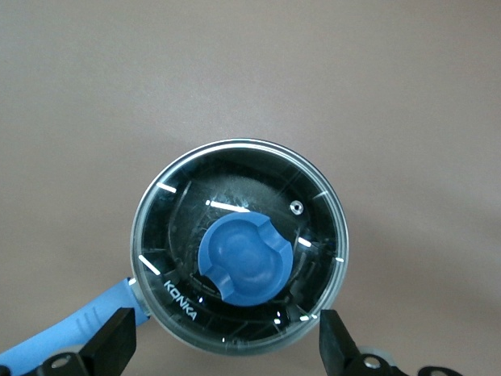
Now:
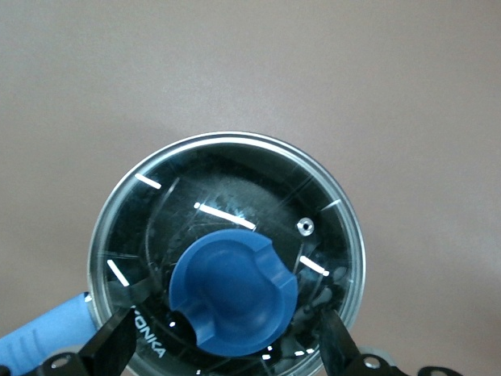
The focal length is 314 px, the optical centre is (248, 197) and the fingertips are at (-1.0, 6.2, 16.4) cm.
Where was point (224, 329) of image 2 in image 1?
[241, 287]
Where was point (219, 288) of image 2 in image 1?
[234, 256]
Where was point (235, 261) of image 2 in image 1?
[244, 234]
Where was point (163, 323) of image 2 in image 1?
[193, 300]
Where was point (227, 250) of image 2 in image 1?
[237, 227]
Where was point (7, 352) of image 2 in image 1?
[76, 324]
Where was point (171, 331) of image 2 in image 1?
[200, 305]
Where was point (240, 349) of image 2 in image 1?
[254, 300]
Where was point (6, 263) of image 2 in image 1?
[56, 265]
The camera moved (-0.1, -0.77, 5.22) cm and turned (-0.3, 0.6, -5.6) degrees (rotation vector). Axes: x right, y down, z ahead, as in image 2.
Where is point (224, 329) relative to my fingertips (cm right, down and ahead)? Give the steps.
Match in image 1: (241, 287)
Lens distortion: small
Corrected for the turn = (241, 287) rotated by (0.3, -0.6, 5.6) degrees = (229, 284)
Parallax in y = 284 − 329 = -45 px
Pixels from centre = 284 − 197 = 87 px
Depth = (focal length × move down − pixels from centre × move ahead) ÷ parallax = (314 × (-0.77) − 87 × 5.22) ÷ (-45) = (-241.78 − 454.14) ÷ (-45) = -695.92 ÷ (-45) = 15.5 cm
Right of the camera = (x − centre x) × depth ÷ focal length = (224 − 248) × 15.5 ÷ 314 = -1.2 cm
Down from the camera = (y − centre y) × depth ÷ focal length = (329 − 197) × 15.5 ÷ 314 = 6.5 cm
Offset = (right, down, depth) − fingertips = (-1.2, 6.5, 15.5) − (-1.0, 6.2, 16.4) = (-0.2, 0.3, -0.9) cm
Between the fingers? yes
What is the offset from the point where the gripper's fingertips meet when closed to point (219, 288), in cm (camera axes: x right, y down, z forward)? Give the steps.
Match in image 1: (234, 256)
Lens distortion: small
Corrected for the turn = (234, 256) rotated by (0.3, -0.6, 5.6) degrees = (225, 253)
Parallax in y = 253 − 288 = -35 px
Pixels from centre = 253 − 197 = 56 px
Depth = (focal length × move down − pixels from centre × move ahead) ÷ parallax = (314 × (-0.77) − 56 × 5.22) ÷ (-35) = (-241.78 − 292.32) ÷ (-35) = -534.1 ÷ (-35) = 15.3 cm
Right of the camera = (x − centre x) × depth ÷ focal length = (219 − 248) × 15.3 ÷ 314 = -1.4 cm
Down from the camera = (y − centre y) × depth ÷ focal length = (288 − 197) × 15.3 ÷ 314 = 4.4 cm
Offset = (right, down, depth) − fingertips = (-1.4, 4.4, 15.3) − (-1.0, 6.2, 16.4) = (-0.4, -1.8, -1.1) cm
Between the fingers? no
